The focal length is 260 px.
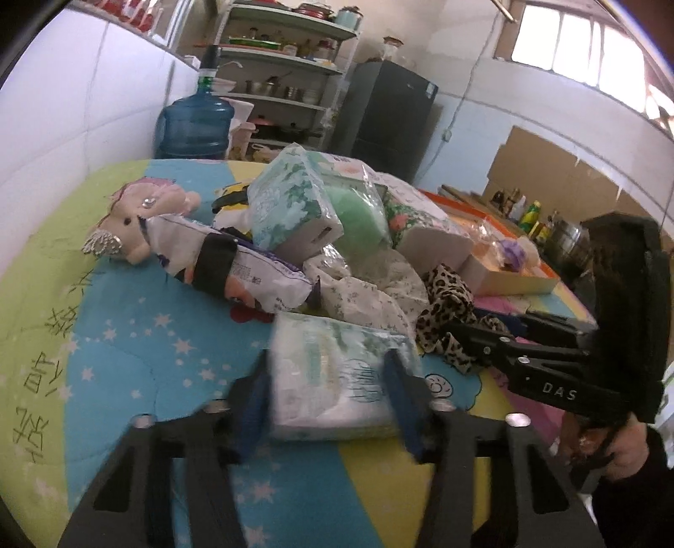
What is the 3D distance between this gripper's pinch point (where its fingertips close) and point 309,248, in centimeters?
6.3

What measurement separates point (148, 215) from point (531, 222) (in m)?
1.77

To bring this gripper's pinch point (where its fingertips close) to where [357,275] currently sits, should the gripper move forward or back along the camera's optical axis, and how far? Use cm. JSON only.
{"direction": "forward", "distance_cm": 6.0}

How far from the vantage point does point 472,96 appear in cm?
145.8

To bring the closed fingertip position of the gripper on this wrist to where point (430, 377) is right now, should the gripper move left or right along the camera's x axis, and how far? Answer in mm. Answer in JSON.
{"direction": "right", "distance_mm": 62}

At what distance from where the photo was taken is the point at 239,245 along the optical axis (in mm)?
128

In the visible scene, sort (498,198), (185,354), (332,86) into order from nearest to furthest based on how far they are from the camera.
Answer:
(185,354) < (498,198) < (332,86)

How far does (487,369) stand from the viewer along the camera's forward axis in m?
0.17

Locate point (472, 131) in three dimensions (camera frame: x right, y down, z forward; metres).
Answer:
(1.114, -1.242, 1.560)

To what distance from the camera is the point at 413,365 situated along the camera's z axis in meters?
0.12

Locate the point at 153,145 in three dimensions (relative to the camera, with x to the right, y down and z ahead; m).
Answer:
(-0.590, -0.472, 0.607)

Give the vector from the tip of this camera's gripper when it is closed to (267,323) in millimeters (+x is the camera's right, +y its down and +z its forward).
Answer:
(-37, -14, 17)

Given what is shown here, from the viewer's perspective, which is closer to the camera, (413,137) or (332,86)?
(332,86)

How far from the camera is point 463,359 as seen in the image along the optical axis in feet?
0.51

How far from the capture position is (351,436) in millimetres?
98

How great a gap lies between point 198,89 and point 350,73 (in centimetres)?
174.4

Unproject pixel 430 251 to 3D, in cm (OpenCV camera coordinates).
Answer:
(8.6, -3.3, 21.5)

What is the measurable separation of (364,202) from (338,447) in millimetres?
160

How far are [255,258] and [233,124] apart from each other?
1311 mm

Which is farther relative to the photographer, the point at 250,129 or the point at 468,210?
the point at 250,129

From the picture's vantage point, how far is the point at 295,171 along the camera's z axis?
0.15 m

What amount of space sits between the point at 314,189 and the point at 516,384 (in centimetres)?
15.4

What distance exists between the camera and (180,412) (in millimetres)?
92

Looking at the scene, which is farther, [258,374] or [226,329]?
[226,329]

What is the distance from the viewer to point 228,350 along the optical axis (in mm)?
126

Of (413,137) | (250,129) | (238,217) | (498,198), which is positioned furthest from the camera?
(413,137)

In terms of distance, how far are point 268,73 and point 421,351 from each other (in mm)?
2334
